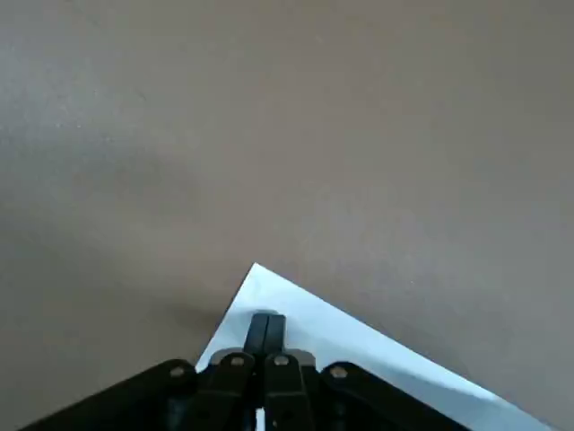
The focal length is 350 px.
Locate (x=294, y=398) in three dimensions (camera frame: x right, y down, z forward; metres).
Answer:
(0.001, 0.043, 0.083)

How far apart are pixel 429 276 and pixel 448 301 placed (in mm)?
17

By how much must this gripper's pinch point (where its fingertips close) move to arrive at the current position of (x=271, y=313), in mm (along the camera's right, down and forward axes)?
(1, -10, -5)

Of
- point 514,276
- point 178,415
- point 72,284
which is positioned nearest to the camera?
point 178,415

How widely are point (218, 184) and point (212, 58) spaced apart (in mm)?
55

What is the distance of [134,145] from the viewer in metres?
0.15

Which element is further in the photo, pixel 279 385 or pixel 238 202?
pixel 238 202

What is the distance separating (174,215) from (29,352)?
79 millimetres

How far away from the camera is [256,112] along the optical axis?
6.07 inches

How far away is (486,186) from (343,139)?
7.8 cm

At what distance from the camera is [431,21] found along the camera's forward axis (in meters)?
0.17

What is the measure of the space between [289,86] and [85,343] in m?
0.14

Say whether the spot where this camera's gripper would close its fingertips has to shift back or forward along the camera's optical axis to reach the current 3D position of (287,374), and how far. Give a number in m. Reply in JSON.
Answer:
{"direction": "back", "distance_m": 0.057}

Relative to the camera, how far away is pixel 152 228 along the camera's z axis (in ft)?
0.48

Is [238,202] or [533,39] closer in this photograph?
[238,202]

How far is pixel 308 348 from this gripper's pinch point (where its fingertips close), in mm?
19

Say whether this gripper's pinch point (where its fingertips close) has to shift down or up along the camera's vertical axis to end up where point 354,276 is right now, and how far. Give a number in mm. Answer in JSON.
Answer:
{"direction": "up", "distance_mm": 25}

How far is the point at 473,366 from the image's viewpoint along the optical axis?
0.565 ft

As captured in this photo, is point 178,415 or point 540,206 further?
point 540,206

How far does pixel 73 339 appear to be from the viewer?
14.2cm

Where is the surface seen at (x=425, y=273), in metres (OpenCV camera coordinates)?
(0.066, 0.026, 0.168)

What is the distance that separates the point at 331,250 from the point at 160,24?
0.12 metres

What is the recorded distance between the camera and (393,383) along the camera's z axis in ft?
0.54

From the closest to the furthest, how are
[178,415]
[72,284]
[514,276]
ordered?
[178,415]
[72,284]
[514,276]

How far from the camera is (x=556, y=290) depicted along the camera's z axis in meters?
0.18

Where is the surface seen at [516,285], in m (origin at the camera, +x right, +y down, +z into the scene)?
(0.116, 0.033, 0.176)

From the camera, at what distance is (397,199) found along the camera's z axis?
0.17m
